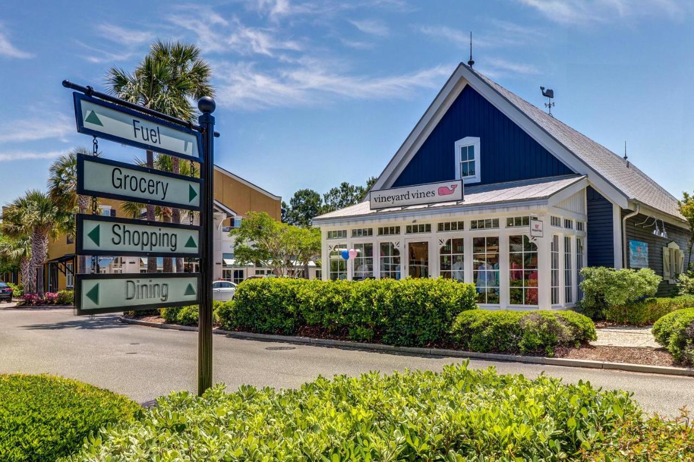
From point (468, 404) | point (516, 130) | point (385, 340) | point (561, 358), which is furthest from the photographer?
point (516, 130)

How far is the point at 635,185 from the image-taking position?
22.5 meters

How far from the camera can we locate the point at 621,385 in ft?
26.6

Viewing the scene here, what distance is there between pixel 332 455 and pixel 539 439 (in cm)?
119

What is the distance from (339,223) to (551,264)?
7.69m

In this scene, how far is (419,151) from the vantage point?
71.2 ft

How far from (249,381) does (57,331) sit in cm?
1307

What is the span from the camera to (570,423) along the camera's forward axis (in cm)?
298

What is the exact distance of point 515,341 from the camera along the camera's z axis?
10789 millimetres

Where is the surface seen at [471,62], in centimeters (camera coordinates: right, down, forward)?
(515, -700, 2116)

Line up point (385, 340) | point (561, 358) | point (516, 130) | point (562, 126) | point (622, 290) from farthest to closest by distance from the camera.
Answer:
1. point (562, 126)
2. point (516, 130)
3. point (622, 290)
4. point (385, 340)
5. point (561, 358)

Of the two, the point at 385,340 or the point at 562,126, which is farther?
the point at 562,126

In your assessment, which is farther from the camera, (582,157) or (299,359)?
(582,157)

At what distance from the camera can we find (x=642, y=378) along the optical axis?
868 centimetres

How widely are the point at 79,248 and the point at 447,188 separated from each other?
1497 centimetres

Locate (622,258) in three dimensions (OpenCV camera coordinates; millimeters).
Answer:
(9153, 918, 16969)

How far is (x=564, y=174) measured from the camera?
58.7 ft

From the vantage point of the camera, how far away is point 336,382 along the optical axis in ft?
13.1

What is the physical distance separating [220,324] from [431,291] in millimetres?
8162

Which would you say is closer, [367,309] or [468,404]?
[468,404]

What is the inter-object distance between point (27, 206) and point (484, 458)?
1635 inches

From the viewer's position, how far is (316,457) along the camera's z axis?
2.55 meters

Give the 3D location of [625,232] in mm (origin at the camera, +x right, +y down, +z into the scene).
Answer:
(9423, 37, 17266)
